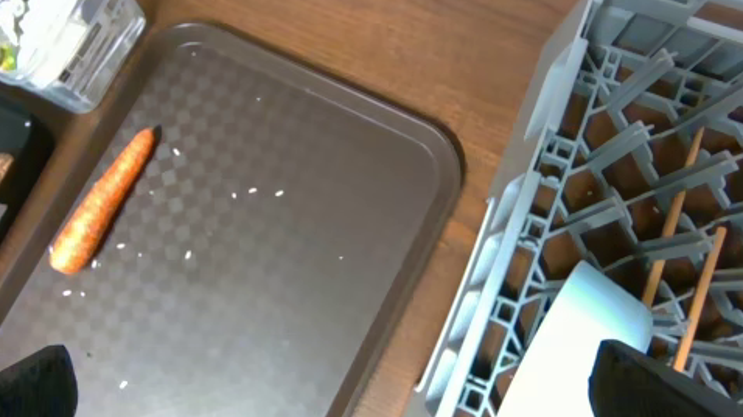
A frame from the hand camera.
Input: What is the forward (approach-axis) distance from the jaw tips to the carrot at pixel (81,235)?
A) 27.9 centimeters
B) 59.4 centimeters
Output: A
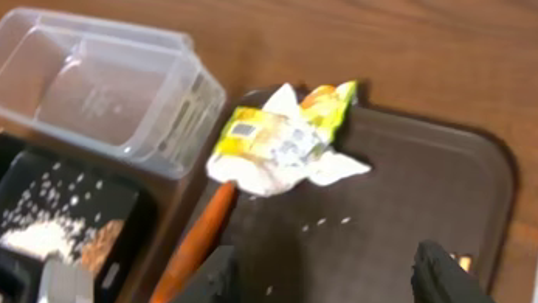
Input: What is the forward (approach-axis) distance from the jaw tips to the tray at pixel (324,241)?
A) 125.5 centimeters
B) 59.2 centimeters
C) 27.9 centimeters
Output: C
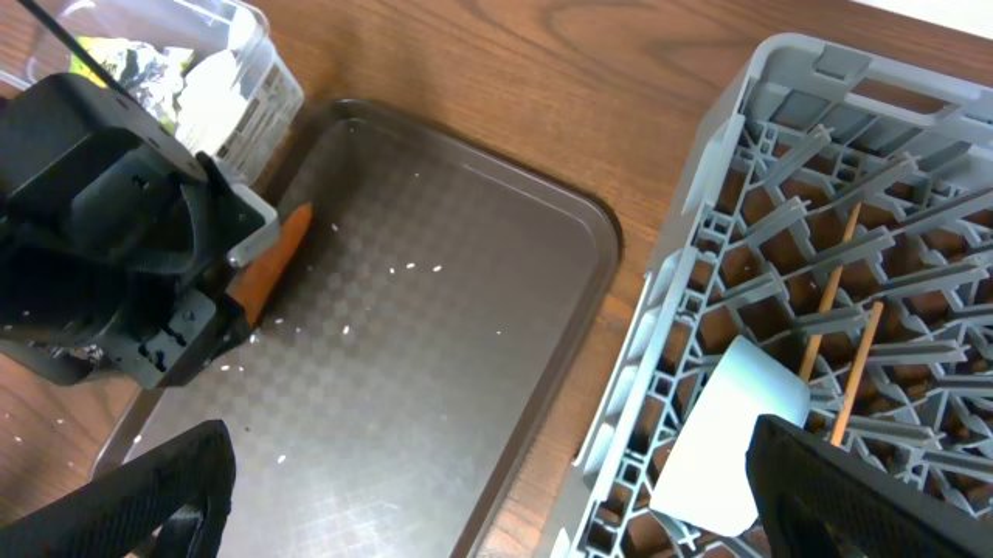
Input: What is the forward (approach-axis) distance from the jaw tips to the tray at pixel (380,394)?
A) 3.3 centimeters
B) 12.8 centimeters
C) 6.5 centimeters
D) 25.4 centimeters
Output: D
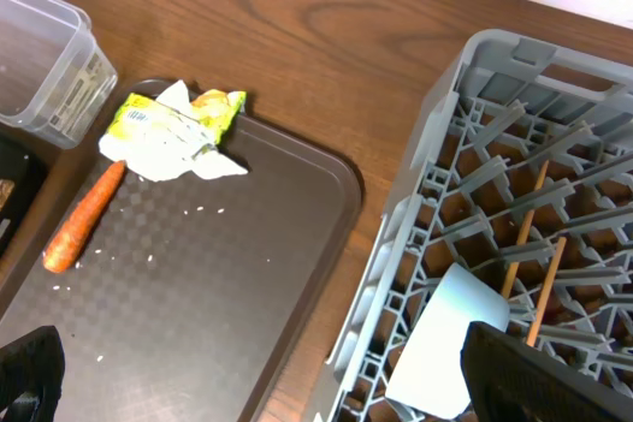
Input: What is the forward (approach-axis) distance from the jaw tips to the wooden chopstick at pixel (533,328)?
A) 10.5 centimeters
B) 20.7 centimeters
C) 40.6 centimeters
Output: B
